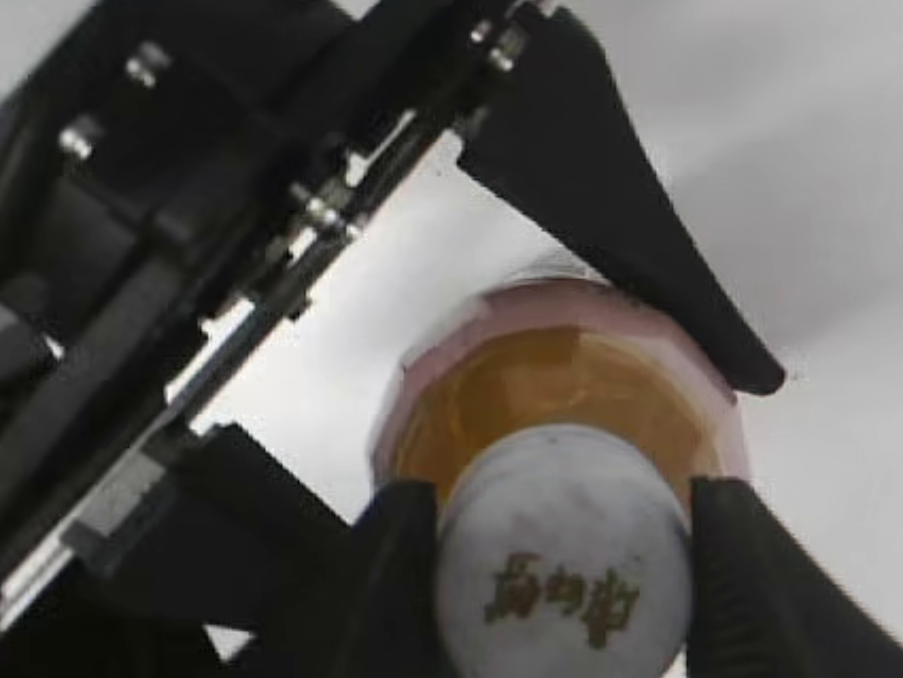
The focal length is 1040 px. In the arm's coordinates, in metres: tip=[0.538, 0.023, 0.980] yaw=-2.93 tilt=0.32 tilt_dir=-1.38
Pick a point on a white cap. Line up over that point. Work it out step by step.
White cap: pixel (561, 598)
Where the gripper would land: (566, 560)
Offset right in the image ~ -0.001 m
Offset up in the image ~ 0.001 m
Image right, in the arm's axes = (cos(yaw), sin(yaw)) = (cos(-2.93), sin(-2.93)) = (-0.978, -0.210)
Image up, in the arm's axes = (-sin(yaw), cos(yaw)) = (0.210, -0.978)
Move = offset right * image right + offset up * image up = -0.001 * (-0.978, -0.210) + 0.001 * (0.210, -0.978) = (0.001, -0.001) m
Goal = tip + move = (0.538, 0.023) + (0.001, -0.001) = (0.539, 0.022) m
Length of the move = sqrt(0.001**2 + (-0.001)**2) = 0.001 m
Lined up before the move (within 0.02 m)? 0.001 < 0.02, so yes
